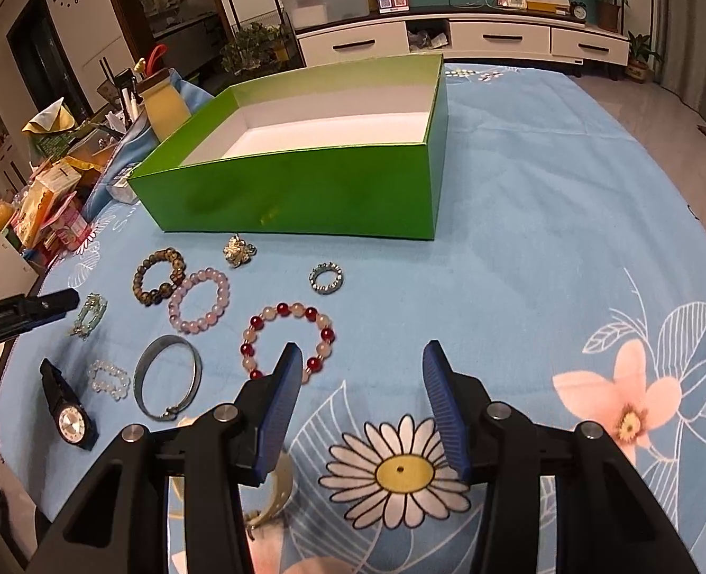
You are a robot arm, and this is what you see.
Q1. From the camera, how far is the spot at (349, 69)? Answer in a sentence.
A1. Along the camera's viewing axis, the spot at (349, 69) is 11.7 inches out.

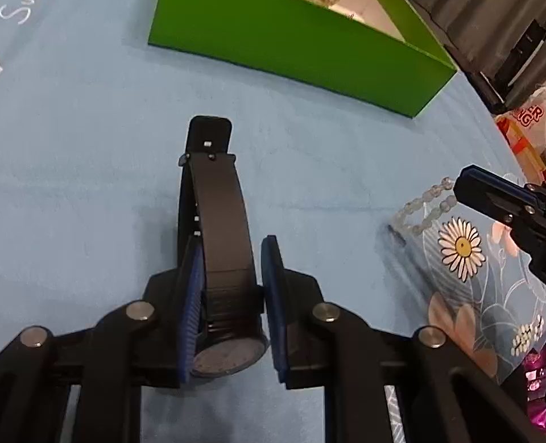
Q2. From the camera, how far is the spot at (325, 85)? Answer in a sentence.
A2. Along the camera's viewing axis, the spot at (325, 85) is 11.1 inches out.

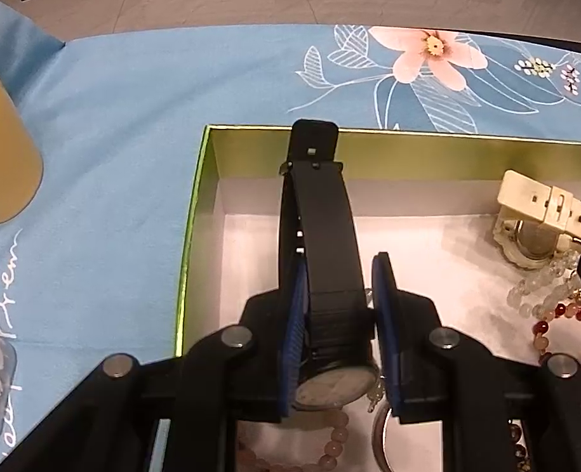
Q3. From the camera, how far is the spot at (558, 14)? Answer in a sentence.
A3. Along the camera's viewing axis, the spot at (558, 14) is 48.6 inches out.

